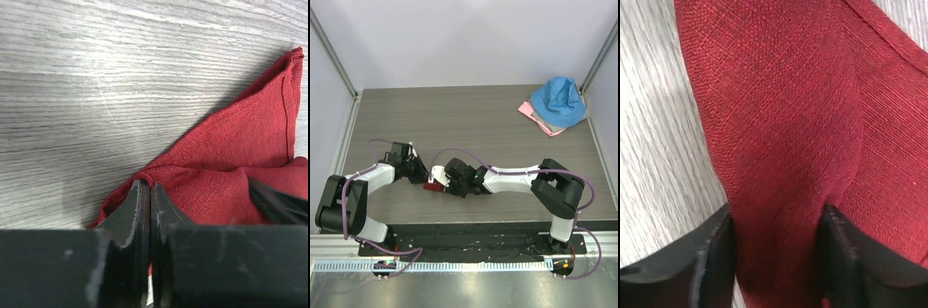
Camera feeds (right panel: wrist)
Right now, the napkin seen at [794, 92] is 0.06 m from the gripper tips.
